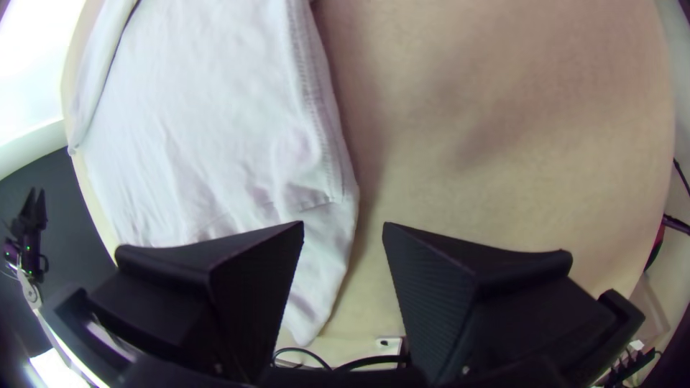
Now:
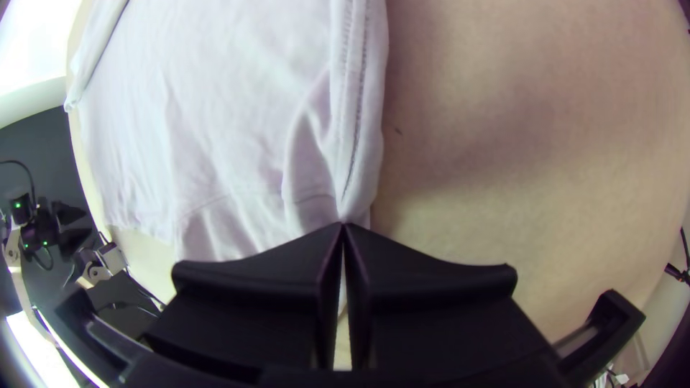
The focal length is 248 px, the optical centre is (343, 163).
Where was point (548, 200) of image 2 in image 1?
[493, 184]
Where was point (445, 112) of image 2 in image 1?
[381, 125]
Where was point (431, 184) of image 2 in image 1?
[381, 184]
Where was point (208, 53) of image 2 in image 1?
[192, 99]
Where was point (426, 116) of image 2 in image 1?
[366, 131]
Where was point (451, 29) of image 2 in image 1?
[376, 54]
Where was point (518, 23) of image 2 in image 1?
[437, 34]
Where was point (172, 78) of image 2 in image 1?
[166, 121]
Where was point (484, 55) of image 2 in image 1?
[408, 71]
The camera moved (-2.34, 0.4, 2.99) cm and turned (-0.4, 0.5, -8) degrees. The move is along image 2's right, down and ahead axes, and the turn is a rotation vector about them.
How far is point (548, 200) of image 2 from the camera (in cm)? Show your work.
In image 1: (493, 184)
Lens distortion: too large to triangulate
Estimated depth ≈ 9.4 cm
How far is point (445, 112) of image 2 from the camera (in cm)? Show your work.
In image 1: (381, 125)
Lens distortion: too large to triangulate
Estimated depth ≈ 10.2 cm
